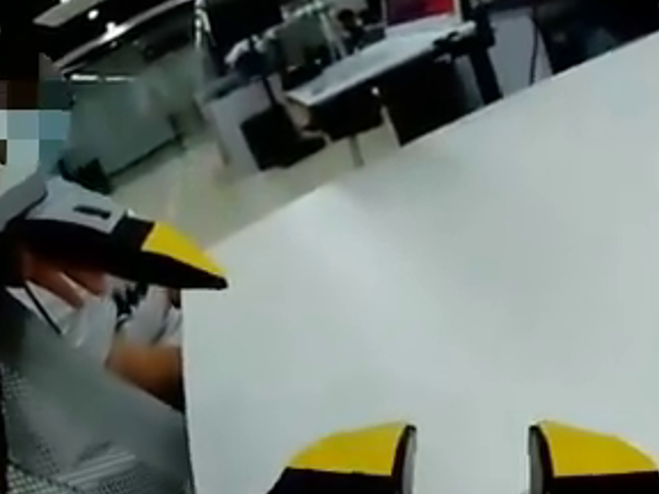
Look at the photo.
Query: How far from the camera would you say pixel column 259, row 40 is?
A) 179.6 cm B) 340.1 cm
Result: B)
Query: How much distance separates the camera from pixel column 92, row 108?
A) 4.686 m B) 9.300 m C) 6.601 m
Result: A)
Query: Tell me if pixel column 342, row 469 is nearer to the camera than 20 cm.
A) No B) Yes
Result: B)
